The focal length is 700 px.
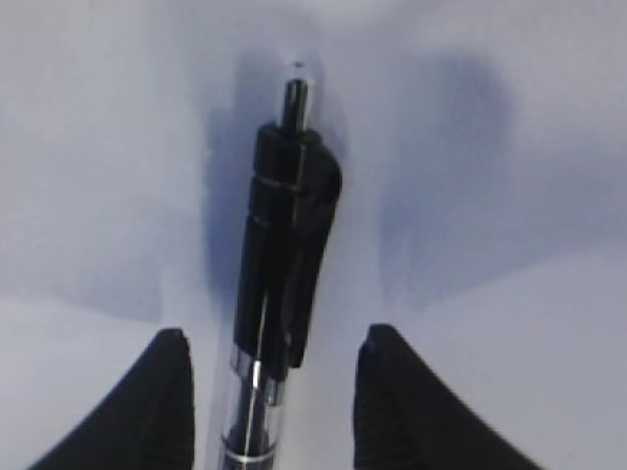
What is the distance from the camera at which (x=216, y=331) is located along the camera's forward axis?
0.14 meters

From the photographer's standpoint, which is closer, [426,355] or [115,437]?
[115,437]

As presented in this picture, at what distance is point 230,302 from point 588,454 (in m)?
0.08

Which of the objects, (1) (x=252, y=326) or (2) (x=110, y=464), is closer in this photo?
(2) (x=110, y=464)

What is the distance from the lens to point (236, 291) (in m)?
0.14

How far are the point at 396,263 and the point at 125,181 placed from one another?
0.05 meters

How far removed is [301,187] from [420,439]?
5.1 cm

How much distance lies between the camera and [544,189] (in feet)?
0.43

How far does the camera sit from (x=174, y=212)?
13.2 centimetres

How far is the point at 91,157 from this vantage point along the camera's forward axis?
127mm

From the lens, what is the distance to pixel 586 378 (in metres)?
0.15

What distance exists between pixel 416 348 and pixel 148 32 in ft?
0.27

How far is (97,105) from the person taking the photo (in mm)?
123

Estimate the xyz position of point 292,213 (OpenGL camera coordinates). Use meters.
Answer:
(-0.004, 0.004, -0.123)

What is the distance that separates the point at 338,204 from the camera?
133 millimetres

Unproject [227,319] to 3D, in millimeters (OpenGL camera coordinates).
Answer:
(-17, -17, -142)

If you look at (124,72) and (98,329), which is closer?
(124,72)
